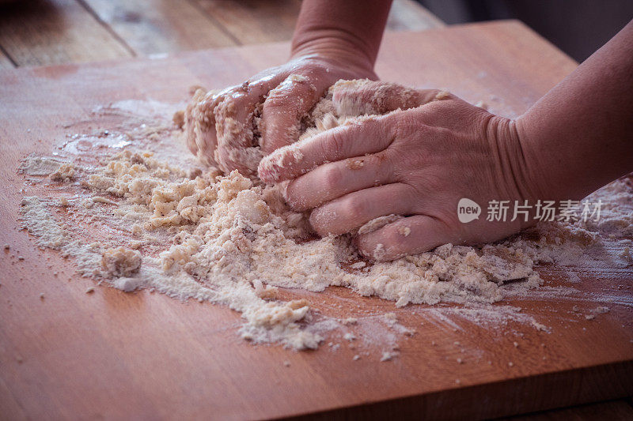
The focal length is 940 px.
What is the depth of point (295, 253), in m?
0.548
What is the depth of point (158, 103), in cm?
70.0
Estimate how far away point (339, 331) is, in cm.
50.3
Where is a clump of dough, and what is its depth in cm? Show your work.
Location: (121, 261)
Endpoints: (101, 262), (141, 261)
Size in the image = sqrt((141 - 101)^2 + (262 - 261)^2) = 40 px
True size: about 2.2 cm
Distance from the camera = focal length * true size / size in the image = 940 * 2.2 / 40 = 51.7 cm
